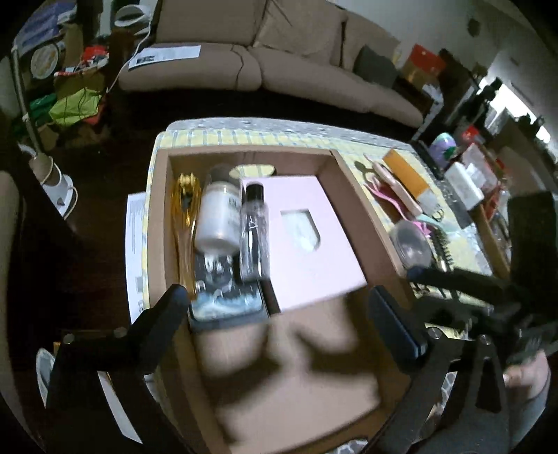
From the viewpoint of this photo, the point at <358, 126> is 1110 mm away.
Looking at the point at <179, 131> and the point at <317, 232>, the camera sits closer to the point at <317, 232>.
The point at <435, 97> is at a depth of 1397 mm.
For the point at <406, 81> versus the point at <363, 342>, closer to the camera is the point at <363, 342>.
